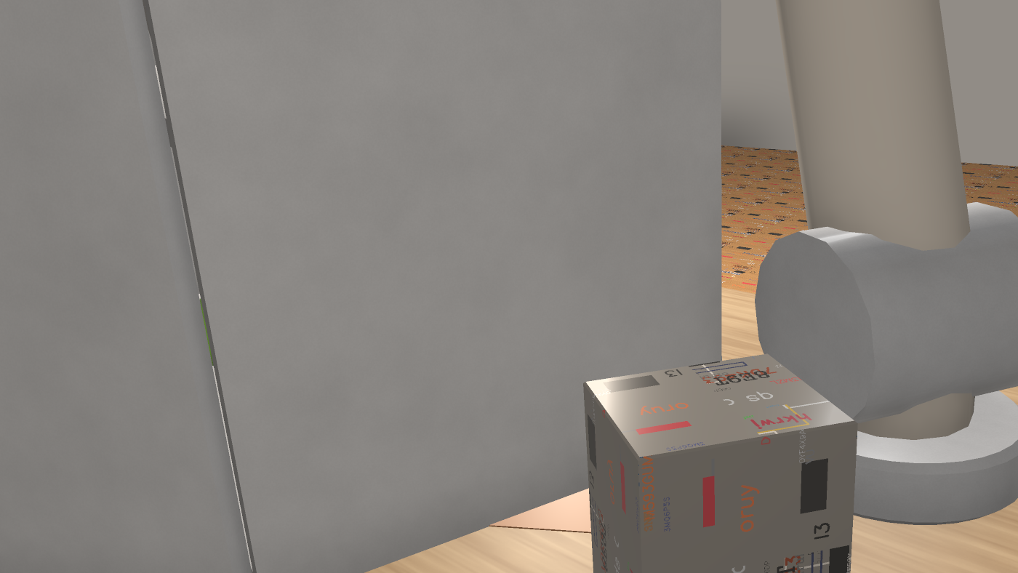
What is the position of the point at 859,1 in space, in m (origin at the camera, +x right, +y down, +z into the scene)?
(0.172, -0.140, 0.443)

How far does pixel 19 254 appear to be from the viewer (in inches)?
15.18

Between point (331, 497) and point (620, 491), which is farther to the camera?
point (331, 497)

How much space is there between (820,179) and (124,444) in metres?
0.363

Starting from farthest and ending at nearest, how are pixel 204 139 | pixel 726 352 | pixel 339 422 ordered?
pixel 726 352, pixel 339 422, pixel 204 139

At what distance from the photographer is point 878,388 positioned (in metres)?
0.433

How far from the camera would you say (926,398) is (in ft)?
1.491

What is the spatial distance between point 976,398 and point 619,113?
0.258 meters

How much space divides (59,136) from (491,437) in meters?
0.245

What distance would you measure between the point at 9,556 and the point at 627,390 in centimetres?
32.8

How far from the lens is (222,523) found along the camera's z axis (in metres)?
0.405

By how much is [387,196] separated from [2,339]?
183mm

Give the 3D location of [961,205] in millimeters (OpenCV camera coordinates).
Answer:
(228, -41, 455)

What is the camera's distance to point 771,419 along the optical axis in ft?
0.998

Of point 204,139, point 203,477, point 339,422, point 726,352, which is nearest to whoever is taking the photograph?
point 204,139

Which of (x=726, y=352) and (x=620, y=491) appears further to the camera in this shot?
(x=726, y=352)

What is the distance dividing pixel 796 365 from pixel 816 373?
0.72 inches

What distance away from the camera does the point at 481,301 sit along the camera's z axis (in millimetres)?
446

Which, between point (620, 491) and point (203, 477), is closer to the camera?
point (620, 491)

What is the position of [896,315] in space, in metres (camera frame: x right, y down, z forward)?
(0.183, 0.014, 0.425)

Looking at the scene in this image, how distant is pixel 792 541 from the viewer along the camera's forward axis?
308mm

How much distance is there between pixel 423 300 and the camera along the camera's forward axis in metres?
0.431

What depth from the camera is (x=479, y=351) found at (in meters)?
0.453
